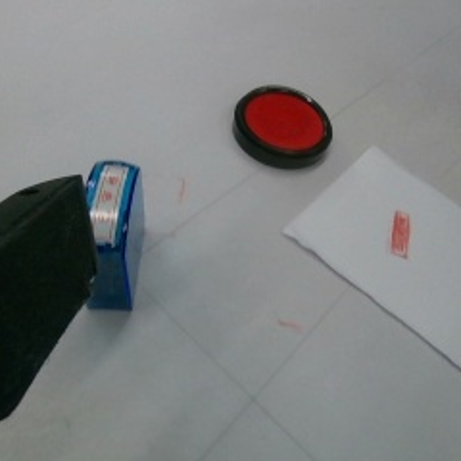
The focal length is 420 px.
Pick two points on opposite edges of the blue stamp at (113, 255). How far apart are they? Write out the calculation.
True size ≈ 6.8 cm
Endpoints: (113, 162), (113, 308)
Size in the image = 308 − 162 = 146 px
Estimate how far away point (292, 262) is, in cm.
23.7
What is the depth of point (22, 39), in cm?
28.9
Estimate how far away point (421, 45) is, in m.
0.413
